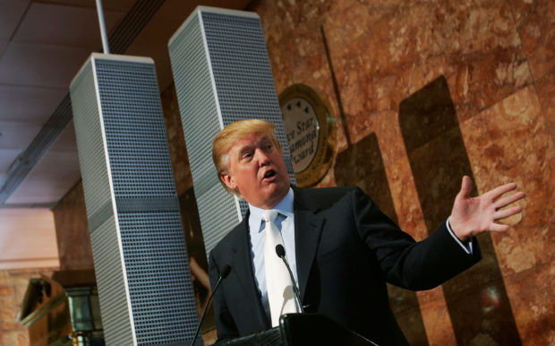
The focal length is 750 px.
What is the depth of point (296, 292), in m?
2.098
